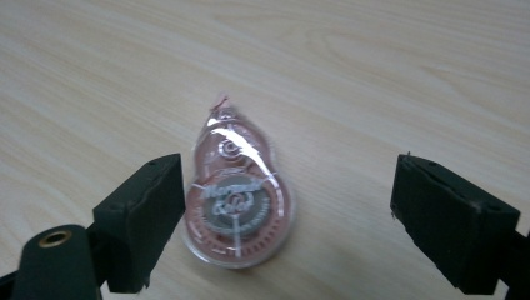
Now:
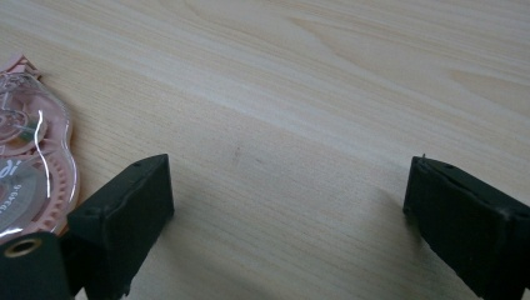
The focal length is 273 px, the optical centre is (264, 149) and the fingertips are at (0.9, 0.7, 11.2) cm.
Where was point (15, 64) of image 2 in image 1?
[223, 100]
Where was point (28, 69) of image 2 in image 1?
[229, 103]
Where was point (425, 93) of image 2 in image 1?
out of view
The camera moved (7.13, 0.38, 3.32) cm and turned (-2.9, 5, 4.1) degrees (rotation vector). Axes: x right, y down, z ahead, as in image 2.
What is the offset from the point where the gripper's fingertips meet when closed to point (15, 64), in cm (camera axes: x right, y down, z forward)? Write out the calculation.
In image 1: (223, 100)
Lens distortion: small
Corrected for the turn = (223, 100) rotated by (2.9, -5, -4.1) degrees = (194, 89)
Disparity in x = 194 - 15 = 179 px
Pixels from centre = 194 - 264 = -70 px
Depth = (focal length · move right - pixels from centre · move ahead) / disparity = (273 · 7.13 - (-70) · 3.32) / 179 = (1946.49 - (-232.4)) / 179 = 2178.89 / 179 = 12.2 cm
Right of the camera = (x - centre x) · depth / focal length = (15 - 264) · 12.2 / 273 = -11.1 cm
Down from the camera = (y - centre y) · depth / focal length = (64 - 149) · 12.2 / 273 = -3.8 cm
Offset = (right, down, depth) - fingertips = (-11.1, -3.8, 12.2) - (0.9, 0.7, 11.2) = (-12.0, -4.5, 1.0) cm
Would closing now pinch that exact spot? no
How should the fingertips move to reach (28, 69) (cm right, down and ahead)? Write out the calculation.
In image 1: (229, 103)
Lens distortion: small
Corrected for the turn = (229, 103) rotated by (2.9, -5, -4.1) degrees = (200, 91)
Disparity in x = 200 - 28 = 172 px
Pixels from centre = 200 - 264 = -64 px
Depth = (focal length · move right - pixels from centre · move ahead) / disparity = (273 · 7.13 - (-64) · 3.32) / 172 = (1946.49 - (-212.48)) / 172 = 2158.97 / 172 = 12.6 cm
Right of the camera ≈ -11.0 cm
Down from the camera ≈ -3.8 cm
Offset = (right, down, depth) - fingertips = (-11.0, -3.8, 12.6) - (0.9, 0.7, 11.2) = (-11.9, -4.5, 1.4) cm
Would closing now pinch that exact spot? no
